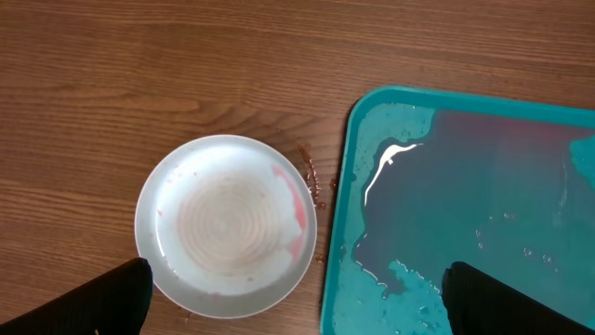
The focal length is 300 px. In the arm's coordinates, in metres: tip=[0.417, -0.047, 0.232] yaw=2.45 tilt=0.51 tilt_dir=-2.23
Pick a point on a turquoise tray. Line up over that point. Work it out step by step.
Turquoise tray: at (476, 198)
Where the gripper would land: (301, 212)
Error right in the image ~ 0.188 m
Error up in the image ~ 0.016 m
Image right, in the arm's axes = (cos(yaw), sin(yaw)) = (cos(2.45), sin(2.45)) = (-0.770, 0.638)
Image up, in the arm's axes = (-sin(yaw), cos(yaw)) = (-0.638, -0.770)
Move = error right * image right + error up * image up = 0.188 * (-0.770, 0.638) + 0.016 * (-0.638, -0.770) = (-0.155, 0.108) m
Goal = tip + move = (0.417, -0.047) + (-0.155, 0.108) = (0.262, 0.061) m
Length of the move = sqrt((-0.155)**2 + 0.108**2) = 0.189 m
Already lined up (within 0.02 m)? 0.189 >= 0.02, so no
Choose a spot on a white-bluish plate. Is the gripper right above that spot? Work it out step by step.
White-bluish plate: at (226, 217)
Where the gripper would land: (301, 212)
Error right in the image ~ -0.081 m
Error up in the image ~ -0.007 m
Image right, in the arm's axes = (cos(yaw), sin(yaw)) = (cos(2.45), sin(2.45)) = (-0.770, 0.638)
Image up, in the arm's axes = (-sin(yaw), cos(yaw)) = (-0.638, -0.770)
Move = error right * image right + error up * image up = -0.081 * (-0.770, 0.638) + (-0.007) * (-0.638, -0.770) = (0.067, -0.046) m
Goal = tip + move = (0.417, -0.047) + (0.067, -0.046) = (0.484, -0.093) m
Length of the move = sqrt(0.067**2 + (-0.046)**2) = 0.081 m
Lined up (within 0.02 m)? 0.081 >= 0.02, so no
